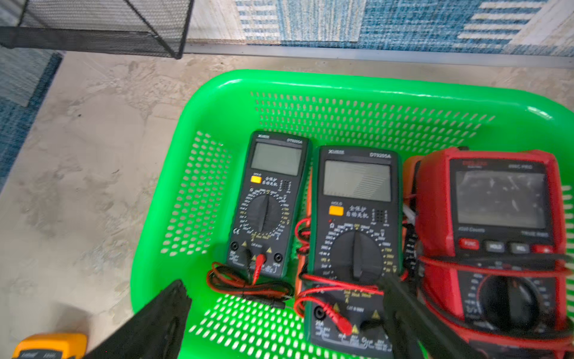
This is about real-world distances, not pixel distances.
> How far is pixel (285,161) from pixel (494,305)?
That's roughly 21.4 centimeters.
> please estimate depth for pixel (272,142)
Approximately 26.9 centimeters.
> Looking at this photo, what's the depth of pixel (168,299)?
Estimated at 8.1 centimeters.
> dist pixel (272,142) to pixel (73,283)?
Estimated: 36.2 centimeters.
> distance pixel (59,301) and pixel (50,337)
It's about 5.8 centimeters.
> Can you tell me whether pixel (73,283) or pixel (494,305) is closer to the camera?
Pixel (494,305) is nearer the lens.
